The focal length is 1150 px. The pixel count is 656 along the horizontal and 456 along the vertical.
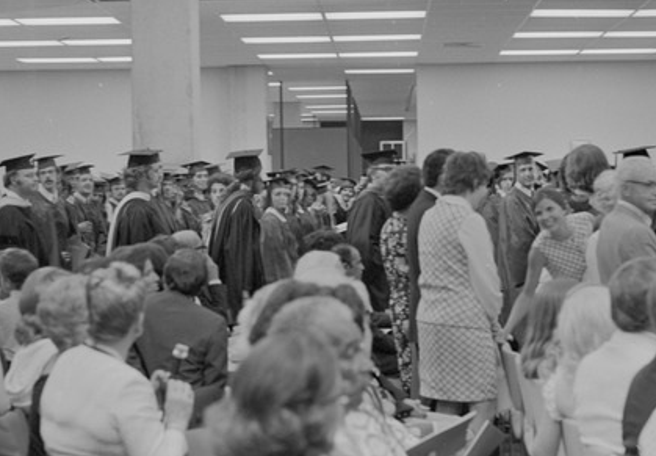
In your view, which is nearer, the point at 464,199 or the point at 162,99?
the point at 464,199

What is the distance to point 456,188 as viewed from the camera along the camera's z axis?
5.31m

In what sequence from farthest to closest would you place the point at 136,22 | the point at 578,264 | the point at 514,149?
the point at 514,149, the point at 136,22, the point at 578,264

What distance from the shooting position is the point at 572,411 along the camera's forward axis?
11.2 ft

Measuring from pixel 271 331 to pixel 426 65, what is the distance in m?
15.2

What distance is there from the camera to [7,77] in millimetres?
18413

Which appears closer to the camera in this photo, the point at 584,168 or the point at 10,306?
the point at 10,306

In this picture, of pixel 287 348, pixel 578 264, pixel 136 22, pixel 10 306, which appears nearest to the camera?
pixel 287 348

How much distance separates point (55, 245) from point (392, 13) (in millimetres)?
6018

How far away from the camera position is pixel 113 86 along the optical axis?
1817 centimetres

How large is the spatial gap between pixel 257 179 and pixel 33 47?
7666mm

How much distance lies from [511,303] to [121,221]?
8.44ft

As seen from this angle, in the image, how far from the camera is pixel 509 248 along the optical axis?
7182mm

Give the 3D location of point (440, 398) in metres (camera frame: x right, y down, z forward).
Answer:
(0.52, 0.78, 5.28)

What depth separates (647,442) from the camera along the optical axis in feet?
8.37

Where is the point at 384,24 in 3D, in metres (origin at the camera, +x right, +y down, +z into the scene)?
(0.66, -2.40, 13.53)

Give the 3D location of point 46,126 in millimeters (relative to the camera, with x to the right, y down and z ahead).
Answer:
(-4449, -1611, 18391)

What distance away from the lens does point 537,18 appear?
13194 millimetres

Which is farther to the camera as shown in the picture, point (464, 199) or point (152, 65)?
point (152, 65)

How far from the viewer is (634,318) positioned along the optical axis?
3.18 meters

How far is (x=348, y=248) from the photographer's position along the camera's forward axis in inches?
218

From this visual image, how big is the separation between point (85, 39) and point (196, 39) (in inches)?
181

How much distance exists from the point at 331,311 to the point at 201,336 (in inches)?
65.0
